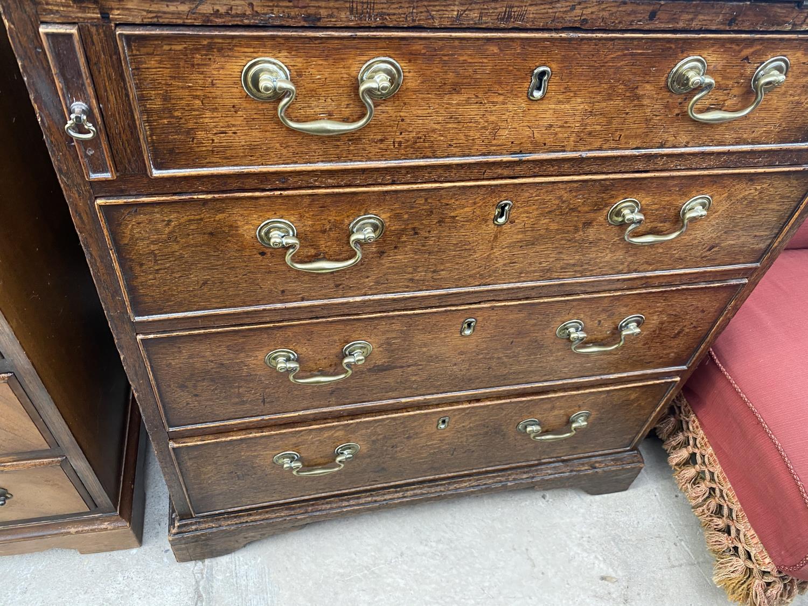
The estimated length of the second drawer at (432, 238) is 78.1cm.
For the second drawer at (432, 238) versus the bottom drawer at (405, 444), the deeper object is the bottom drawer.
Of the third drawer at (426, 353) and the brass hardware at (282, 87), the one in front from the camera's view is the brass hardware.
The real-world length of the brass hardware at (282, 87) comes to approximately 14.2cm.
The physical length of the third drawer at (426, 353) comes to roughly 75.0cm.
